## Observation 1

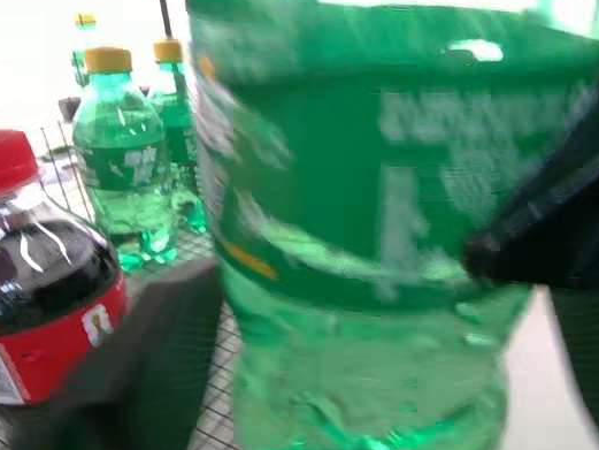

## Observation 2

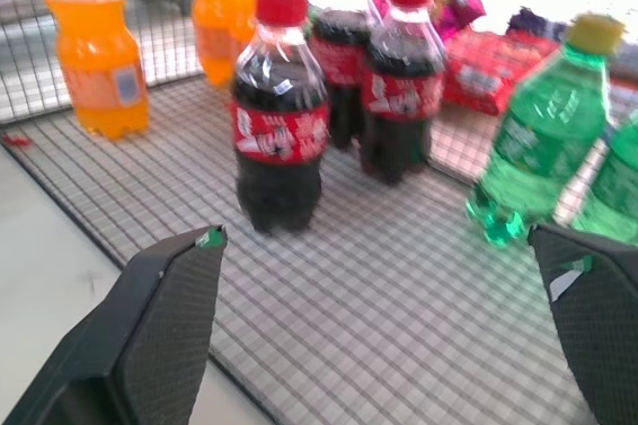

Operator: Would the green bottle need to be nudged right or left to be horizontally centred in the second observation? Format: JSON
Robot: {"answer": "left"}
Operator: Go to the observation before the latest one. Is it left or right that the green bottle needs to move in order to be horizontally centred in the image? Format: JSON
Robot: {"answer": "right"}
